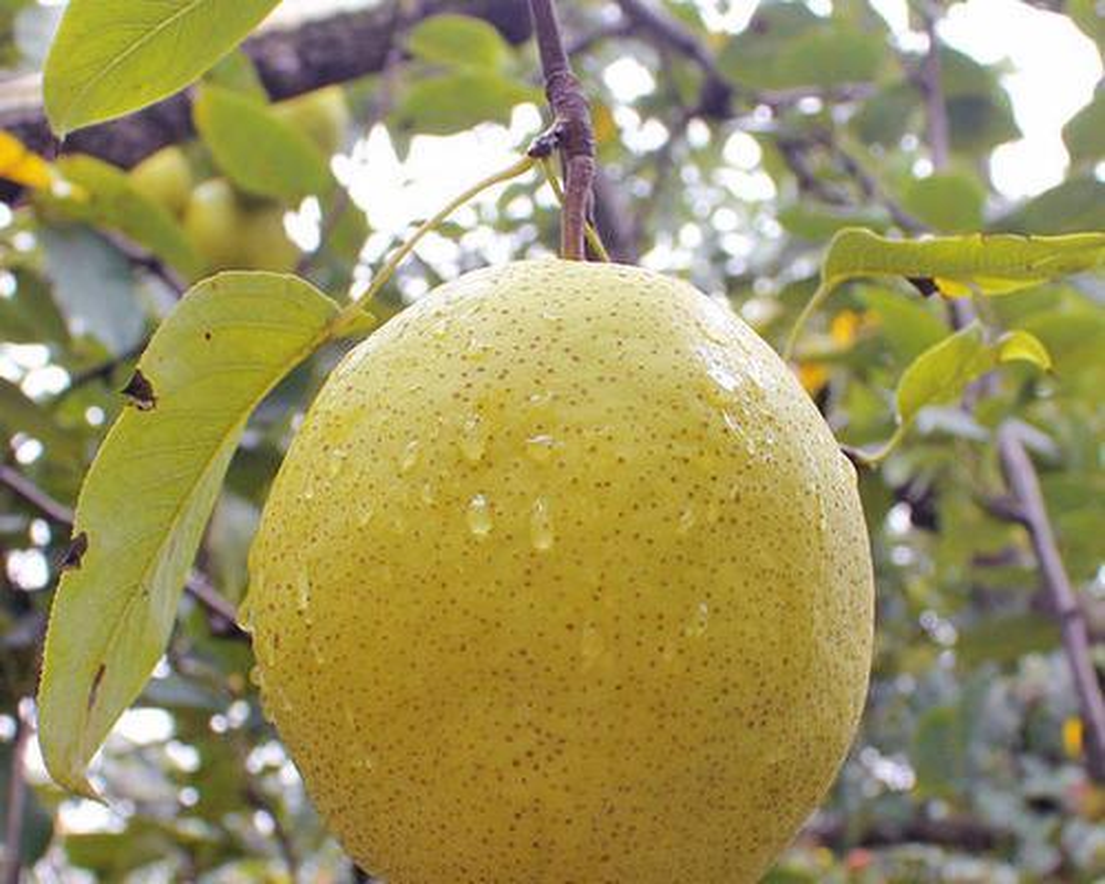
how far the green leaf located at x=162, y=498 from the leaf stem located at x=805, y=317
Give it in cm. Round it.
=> 10
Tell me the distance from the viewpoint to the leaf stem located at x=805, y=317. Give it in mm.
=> 330
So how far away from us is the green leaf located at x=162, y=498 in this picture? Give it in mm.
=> 296
